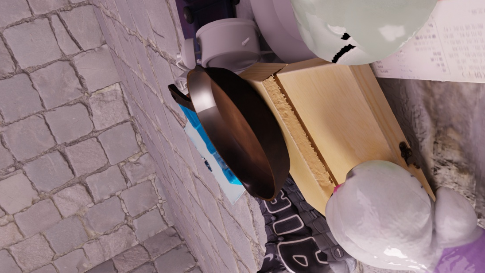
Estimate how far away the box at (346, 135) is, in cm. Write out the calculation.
Edge pixels: (240, 74), (433, 196)
Real size ~ 30.0 cm
Apparent size = sqrt((433 - 240)**2 + (196 - 74)**2) = 228 px
Focal length ~ 410 px
Distance = focal length * real size / apparent size = 410 * 30.0 / 228 = 53.9 cm
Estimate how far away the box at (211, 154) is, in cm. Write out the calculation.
Edge pixels: (179, 105), (238, 198)
Real size ~ 24.8 cm
Apparent size = sqrt((238 - 179)**2 + (198 - 105)**2) = 110 px
Distance = focal length * real size / apparent size = 410 * 24.8 / 110 = 92.4 cm
